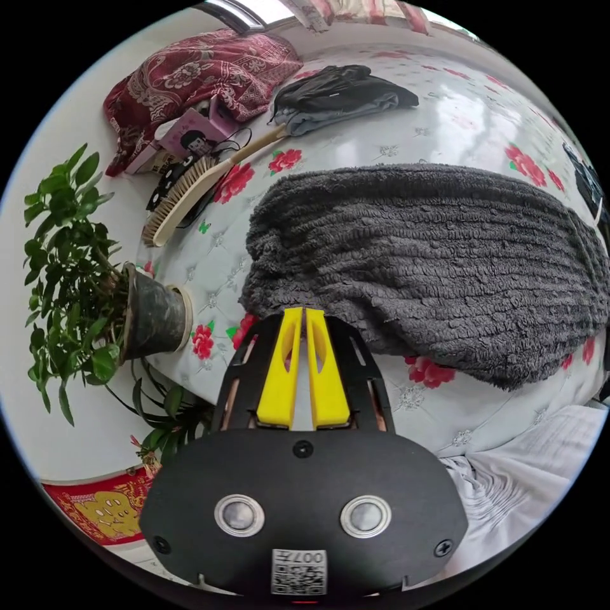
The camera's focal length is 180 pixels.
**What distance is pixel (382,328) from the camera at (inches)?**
Roughly 8 in.

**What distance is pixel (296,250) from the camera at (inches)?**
Roughly 9 in.

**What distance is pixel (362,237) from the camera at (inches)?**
Roughly 8 in.

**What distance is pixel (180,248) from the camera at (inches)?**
Roughly 18 in.

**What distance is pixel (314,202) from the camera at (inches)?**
Roughly 8 in.

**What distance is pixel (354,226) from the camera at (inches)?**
Roughly 8 in.

